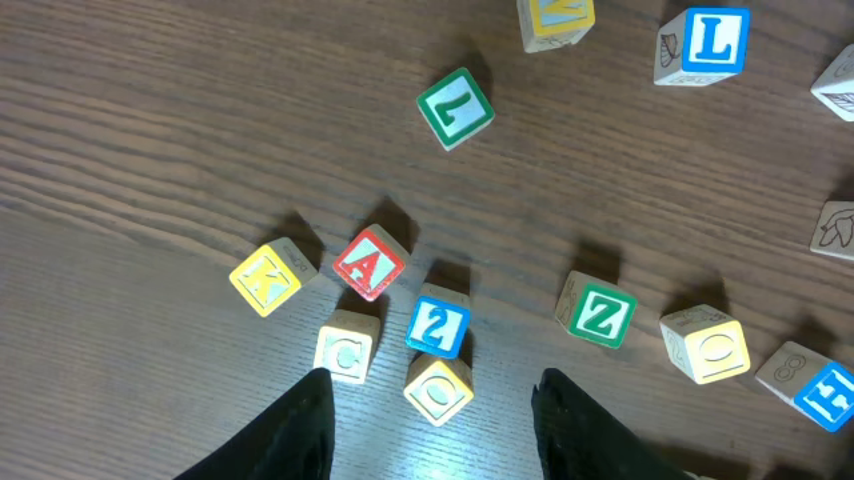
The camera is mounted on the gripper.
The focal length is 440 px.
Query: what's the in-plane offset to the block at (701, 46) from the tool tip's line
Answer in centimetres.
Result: Right: 13.2 cm; up: 6.6 cm.
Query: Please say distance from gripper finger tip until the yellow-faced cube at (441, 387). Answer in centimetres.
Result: 15.1 cm.
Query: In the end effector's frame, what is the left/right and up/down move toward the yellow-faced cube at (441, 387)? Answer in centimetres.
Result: Right: 0.7 cm; down: 10.5 cm.
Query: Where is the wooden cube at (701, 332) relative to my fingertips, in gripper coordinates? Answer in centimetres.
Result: Right: 14.4 cm; down: 7.2 cm; forward: 11.3 cm.
